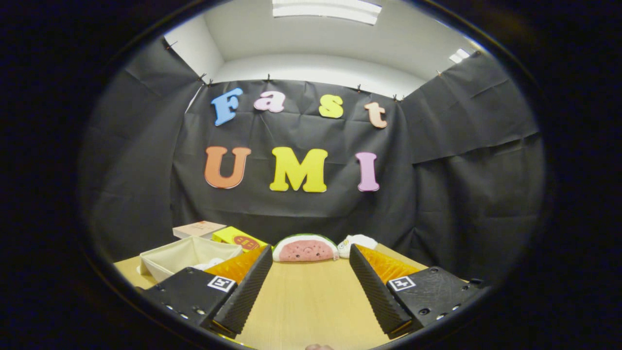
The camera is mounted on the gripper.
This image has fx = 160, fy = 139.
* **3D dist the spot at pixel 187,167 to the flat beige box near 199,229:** 60 centimetres
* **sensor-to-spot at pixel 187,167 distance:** 84 centimetres
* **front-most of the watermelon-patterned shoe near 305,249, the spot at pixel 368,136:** the watermelon-patterned shoe near 305,249
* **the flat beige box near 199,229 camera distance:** 54 centimetres
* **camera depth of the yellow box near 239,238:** 61 centimetres
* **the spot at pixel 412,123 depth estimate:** 105 centimetres
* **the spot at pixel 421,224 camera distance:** 89 centimetres
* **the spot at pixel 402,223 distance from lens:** 95 centimetres
